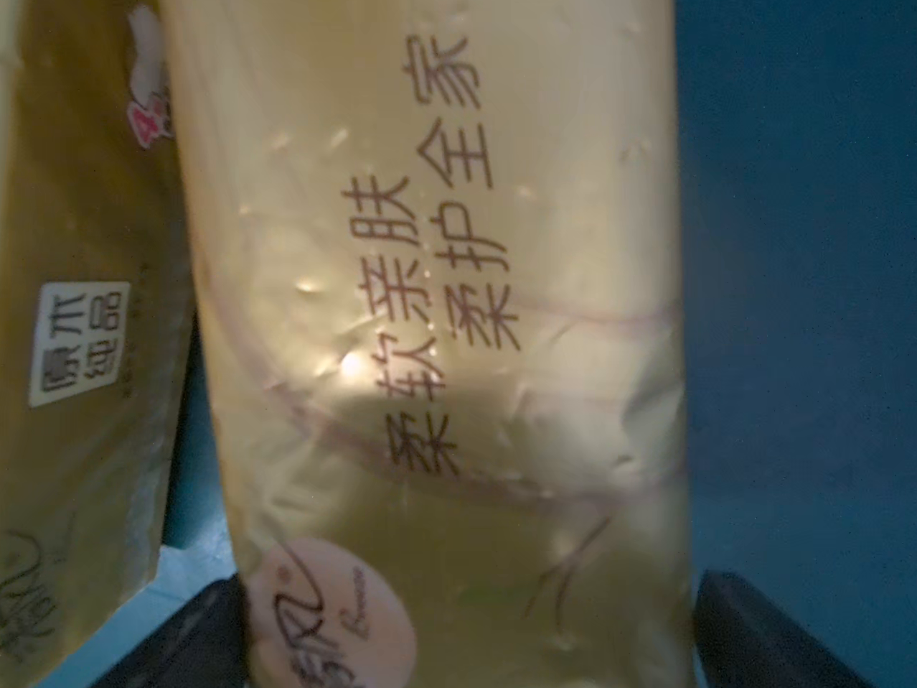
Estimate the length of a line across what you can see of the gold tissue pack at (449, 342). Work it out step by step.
Real span ≈ 7.8 cm
Opposite edges: (206, 352), (681, 334)
Span in pixels = √((681 − 206)² + (352 − 334)²) = 475 px
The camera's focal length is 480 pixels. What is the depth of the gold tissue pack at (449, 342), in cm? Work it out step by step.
Depth = focal length × real span / span in pixels = 480 × 7.8 / 475 = 7.9 cm
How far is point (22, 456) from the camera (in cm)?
9.8
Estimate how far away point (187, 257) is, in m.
0.138
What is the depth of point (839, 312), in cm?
14.3
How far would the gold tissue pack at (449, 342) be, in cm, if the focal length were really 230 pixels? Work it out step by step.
Depth = focal length × real span / span in pixels = 230 × 7.8 / 475 = 3.8 cm
